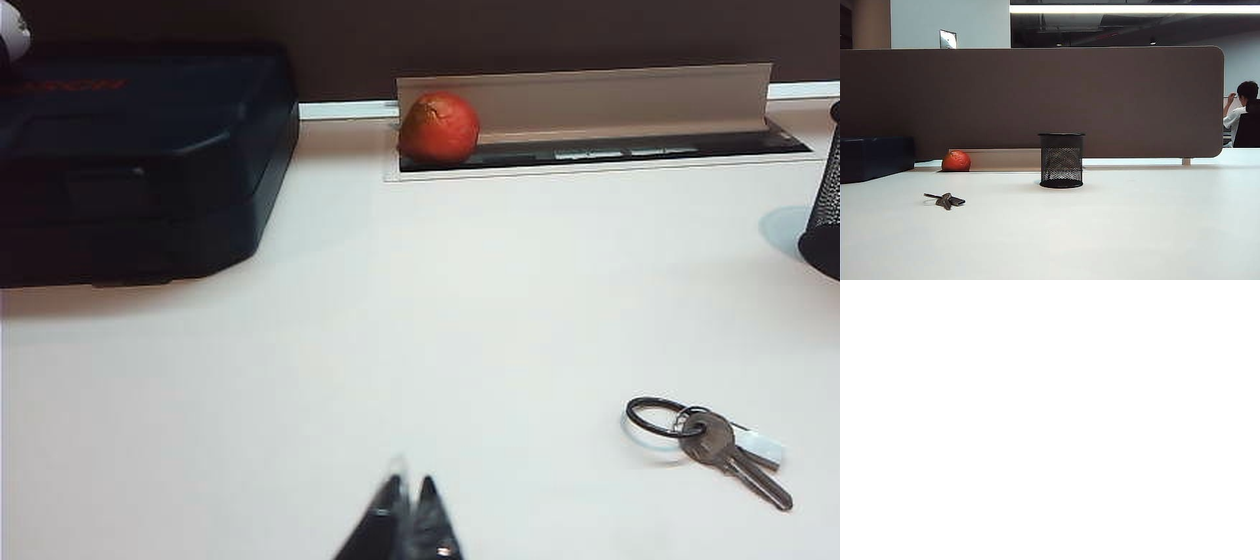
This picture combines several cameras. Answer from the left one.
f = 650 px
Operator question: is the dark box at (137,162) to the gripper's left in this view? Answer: yes
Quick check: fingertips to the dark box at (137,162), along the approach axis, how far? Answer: Roughly 11.5 inches.
